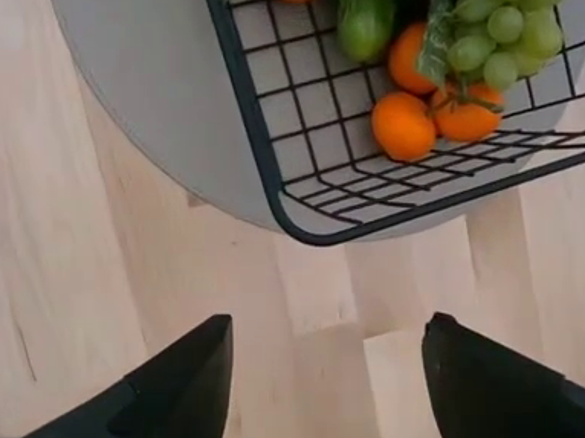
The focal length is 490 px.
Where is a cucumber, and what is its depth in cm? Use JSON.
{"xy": [364, 12], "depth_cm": 28.6}
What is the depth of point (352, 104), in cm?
33.1
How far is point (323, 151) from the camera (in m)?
0.330
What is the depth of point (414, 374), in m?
0.363
